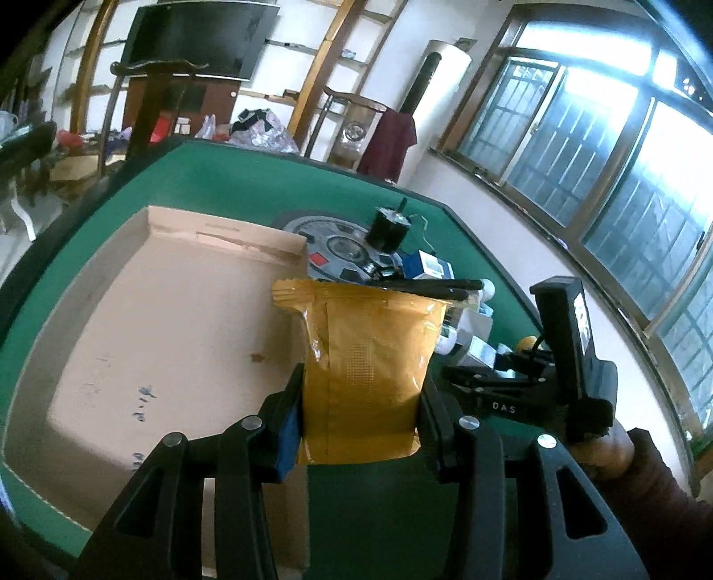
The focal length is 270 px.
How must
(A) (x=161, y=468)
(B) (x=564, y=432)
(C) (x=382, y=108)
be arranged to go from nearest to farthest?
(A) (x=161, y=468), (B) (x=564, y=432), (C) (x=382, y=108)

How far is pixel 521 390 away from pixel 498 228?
139.2 centimetres

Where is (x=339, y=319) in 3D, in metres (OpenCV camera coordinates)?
(-0.006, 0.006, 0.095)

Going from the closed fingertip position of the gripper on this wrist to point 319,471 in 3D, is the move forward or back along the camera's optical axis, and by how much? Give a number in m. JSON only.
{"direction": "forward", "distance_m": 0.028}

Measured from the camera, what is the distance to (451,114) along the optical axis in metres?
1.63

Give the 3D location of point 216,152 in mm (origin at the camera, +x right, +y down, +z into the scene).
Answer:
(-320, -336, 492)

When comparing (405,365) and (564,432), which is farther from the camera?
(564,432)

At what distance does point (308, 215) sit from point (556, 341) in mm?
378

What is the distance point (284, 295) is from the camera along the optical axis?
9.6 cm

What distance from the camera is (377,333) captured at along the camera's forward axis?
0.312 ft

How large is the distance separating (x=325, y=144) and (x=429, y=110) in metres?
0.83

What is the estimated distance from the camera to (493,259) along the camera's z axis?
2.056 ft

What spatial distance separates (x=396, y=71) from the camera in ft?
4.99

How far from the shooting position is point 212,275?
243 mm

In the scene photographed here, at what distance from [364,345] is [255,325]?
6.22 inches

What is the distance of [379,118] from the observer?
43.55 inches

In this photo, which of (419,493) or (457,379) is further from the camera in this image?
(457,379)

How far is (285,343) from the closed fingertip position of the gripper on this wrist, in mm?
110

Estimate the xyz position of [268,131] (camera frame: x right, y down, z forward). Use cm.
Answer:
(-56.7, -108.7, 143.6)

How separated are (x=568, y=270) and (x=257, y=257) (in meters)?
1.25

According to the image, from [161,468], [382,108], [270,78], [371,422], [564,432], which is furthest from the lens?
[270,78]

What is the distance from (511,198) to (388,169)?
0.75 meters

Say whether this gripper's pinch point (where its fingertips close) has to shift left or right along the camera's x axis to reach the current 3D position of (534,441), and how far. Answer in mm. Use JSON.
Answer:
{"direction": "right", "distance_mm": 56}

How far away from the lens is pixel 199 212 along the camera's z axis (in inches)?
12.40

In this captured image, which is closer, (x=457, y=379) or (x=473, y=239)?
(x=457, y=379)

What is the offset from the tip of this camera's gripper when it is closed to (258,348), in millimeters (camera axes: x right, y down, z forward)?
(-80, 4, 77)

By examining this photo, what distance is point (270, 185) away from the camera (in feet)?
1.49
